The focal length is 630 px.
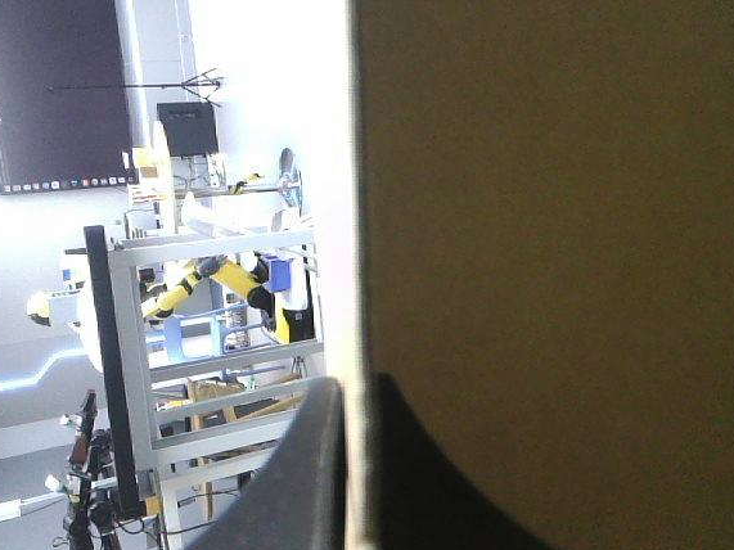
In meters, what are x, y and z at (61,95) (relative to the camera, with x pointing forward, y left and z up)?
(5.205, 2.538, 1.491)

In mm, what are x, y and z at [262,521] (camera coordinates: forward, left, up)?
(73, 12, -28)

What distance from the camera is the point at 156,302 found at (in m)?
3.95

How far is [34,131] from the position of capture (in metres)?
5.17

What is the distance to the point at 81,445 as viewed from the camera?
2.34 m

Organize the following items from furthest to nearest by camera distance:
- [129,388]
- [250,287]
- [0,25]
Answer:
[0,25]
[250,287]
[129,388]

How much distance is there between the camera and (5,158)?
16.868 ft

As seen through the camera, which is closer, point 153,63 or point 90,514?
point 90,514

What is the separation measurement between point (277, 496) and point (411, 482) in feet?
0.06

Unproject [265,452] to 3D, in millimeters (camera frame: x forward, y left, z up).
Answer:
(2050, 326, -570)

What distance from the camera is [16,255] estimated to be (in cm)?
514.4

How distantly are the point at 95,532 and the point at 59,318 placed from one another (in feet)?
4.94

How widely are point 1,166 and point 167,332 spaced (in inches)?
84.17

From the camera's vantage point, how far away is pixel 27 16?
513.7 centimetres

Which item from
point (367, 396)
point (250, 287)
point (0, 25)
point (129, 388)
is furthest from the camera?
point (0, 25)

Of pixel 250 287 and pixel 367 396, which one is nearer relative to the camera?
pixel 367 396

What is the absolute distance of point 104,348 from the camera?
1.81 meters

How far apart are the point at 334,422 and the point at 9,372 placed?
19.242 ft

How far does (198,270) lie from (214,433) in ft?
7.16

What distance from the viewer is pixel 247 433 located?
1935mm

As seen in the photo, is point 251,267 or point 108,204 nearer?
point 251,267

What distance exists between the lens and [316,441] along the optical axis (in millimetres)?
92

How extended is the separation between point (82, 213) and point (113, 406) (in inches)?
152.42
